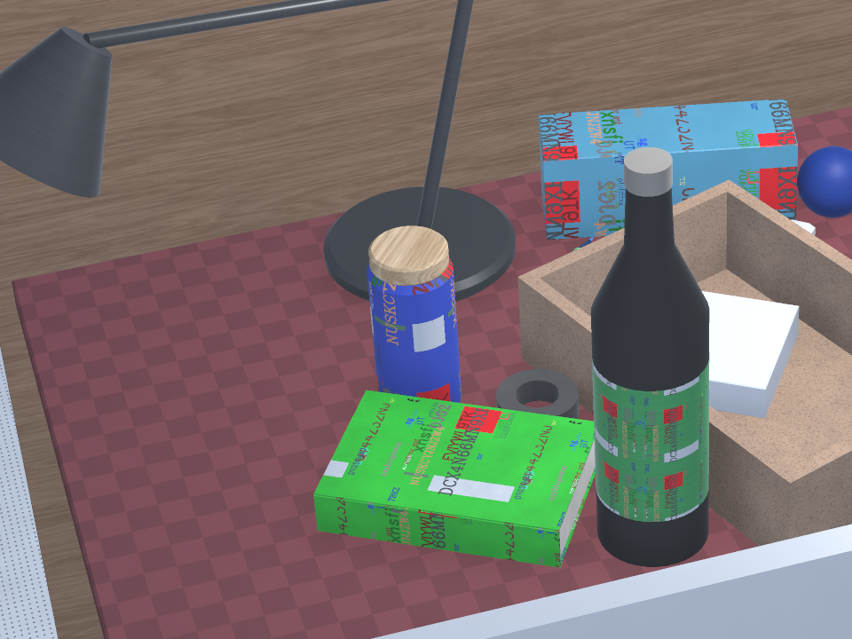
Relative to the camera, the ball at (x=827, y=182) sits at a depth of 2.03m.
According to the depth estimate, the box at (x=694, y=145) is 2.03m from the camera.
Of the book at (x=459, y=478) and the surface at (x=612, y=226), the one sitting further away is the surface at (x=612, y=226).
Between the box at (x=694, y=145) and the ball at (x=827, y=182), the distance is 0.11m.
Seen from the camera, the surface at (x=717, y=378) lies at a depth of 1.87m.
